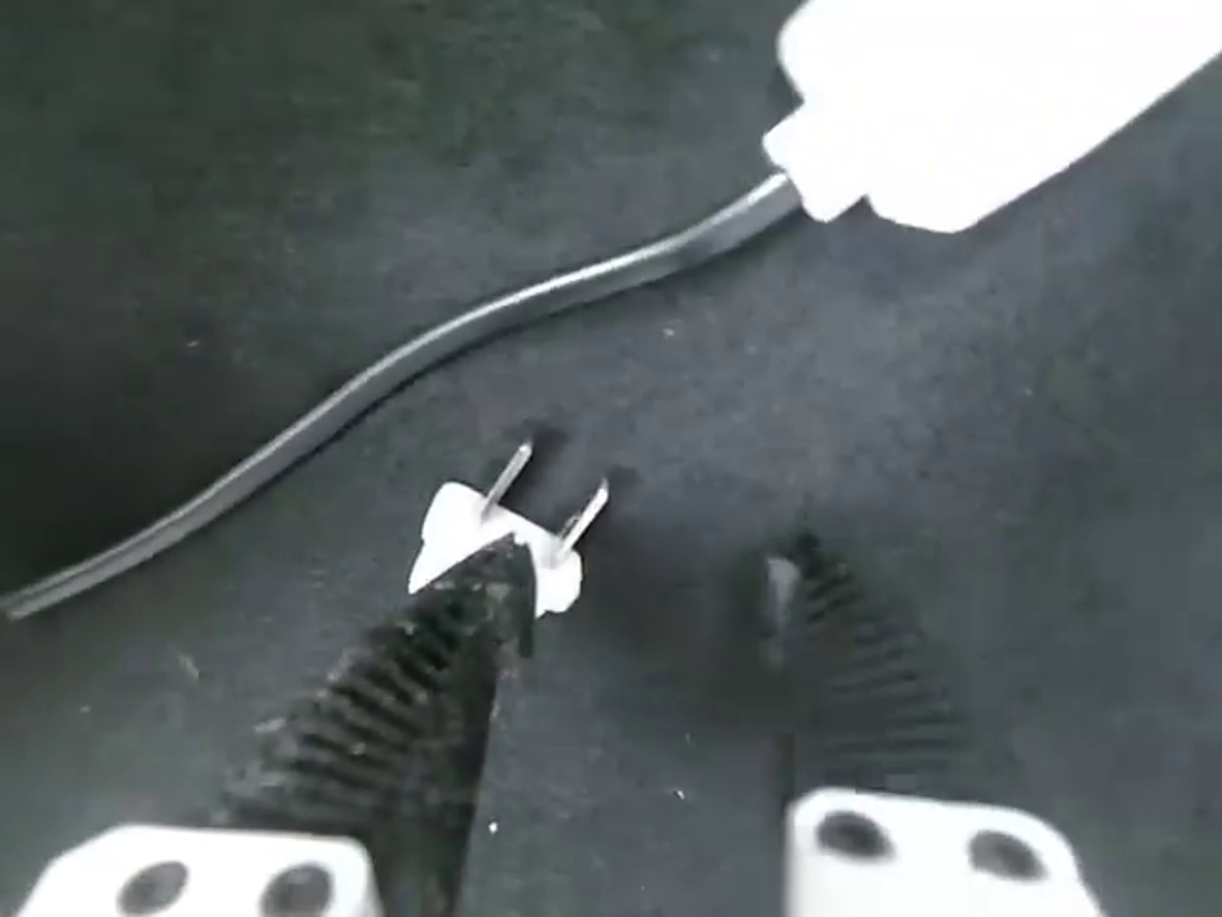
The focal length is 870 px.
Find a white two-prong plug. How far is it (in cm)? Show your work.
Pixel: (464, 520)
Edge pixels: (431, 505), (573, 548)
Apparent size = sqrt((573 - 431)**2 + (548 - 505)**2) = 148 px
Physical size ~ 2.2 cm
Distance = focal length * physical size / apparent size = 870 * 2.2 / 148 = 12.9 cm
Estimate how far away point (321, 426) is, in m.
0.12
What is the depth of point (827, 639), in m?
0.10
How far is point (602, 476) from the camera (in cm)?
12.7
